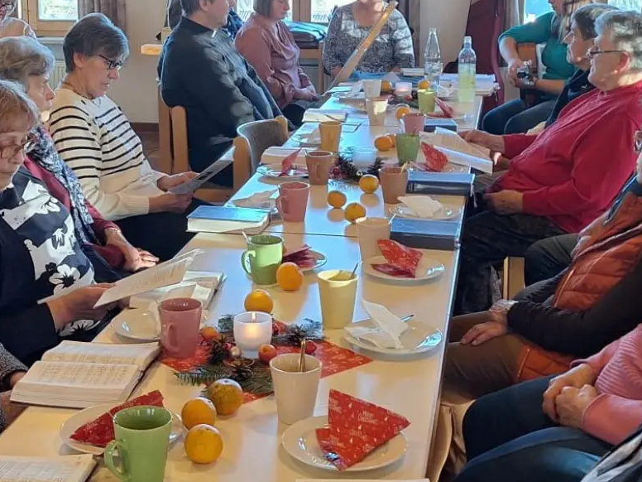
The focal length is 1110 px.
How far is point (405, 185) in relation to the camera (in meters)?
3.21

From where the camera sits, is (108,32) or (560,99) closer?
(108,32)

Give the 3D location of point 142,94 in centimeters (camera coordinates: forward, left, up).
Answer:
(841, 136, 111)

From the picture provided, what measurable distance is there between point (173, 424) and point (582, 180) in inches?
90.6

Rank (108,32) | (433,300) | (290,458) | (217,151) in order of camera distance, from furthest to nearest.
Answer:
(217,151)
(108,32)
(433,300)
(290,458)

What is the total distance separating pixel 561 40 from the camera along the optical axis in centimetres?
599

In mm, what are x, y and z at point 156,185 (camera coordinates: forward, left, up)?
(3937, 585, 199)

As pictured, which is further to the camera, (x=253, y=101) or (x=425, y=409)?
(x=253, y=101)

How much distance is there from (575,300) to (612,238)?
0.16 meters

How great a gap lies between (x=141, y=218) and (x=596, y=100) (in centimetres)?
160

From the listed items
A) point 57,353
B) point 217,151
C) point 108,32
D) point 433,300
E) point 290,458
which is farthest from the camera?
point 217,151

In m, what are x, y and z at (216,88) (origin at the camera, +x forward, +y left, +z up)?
(4.61, 0.43, 0.63)

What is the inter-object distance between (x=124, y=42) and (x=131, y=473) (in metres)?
2.25

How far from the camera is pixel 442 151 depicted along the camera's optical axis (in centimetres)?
385

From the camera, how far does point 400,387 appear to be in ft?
6.23

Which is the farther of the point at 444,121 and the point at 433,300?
the point at 444,121

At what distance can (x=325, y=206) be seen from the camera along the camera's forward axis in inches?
127

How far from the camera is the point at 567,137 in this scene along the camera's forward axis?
12.6 feet

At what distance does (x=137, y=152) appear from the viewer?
3831mm

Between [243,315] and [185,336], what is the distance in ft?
0.37

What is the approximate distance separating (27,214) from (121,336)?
72 centimetres

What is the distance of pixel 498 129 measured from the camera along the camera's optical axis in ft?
20.8

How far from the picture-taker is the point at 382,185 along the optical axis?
10.5ft
